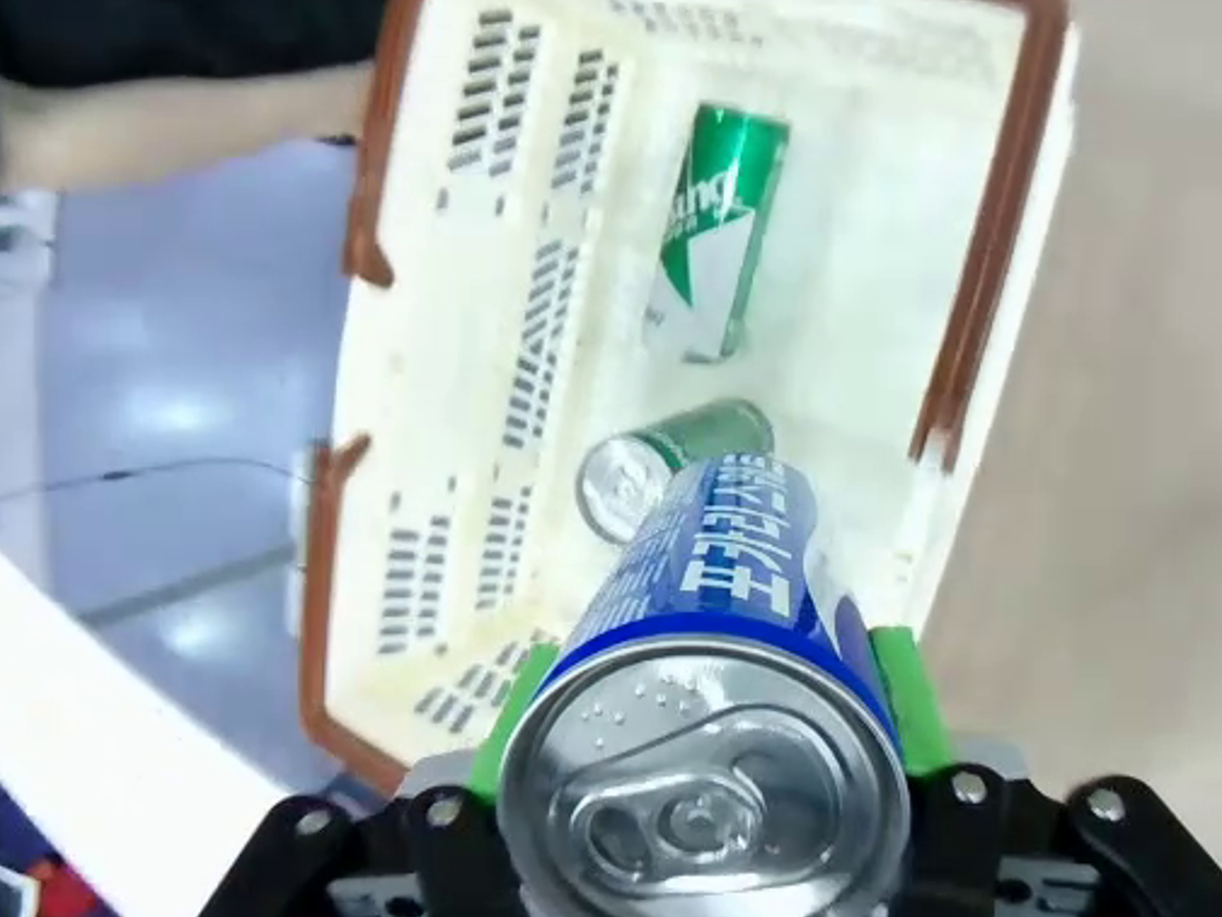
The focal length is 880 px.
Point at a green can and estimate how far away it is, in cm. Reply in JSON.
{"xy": [719, 209], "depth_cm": 42.9}
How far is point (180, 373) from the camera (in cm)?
204.6
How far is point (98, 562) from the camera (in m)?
2.408
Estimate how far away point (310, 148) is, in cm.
174.2
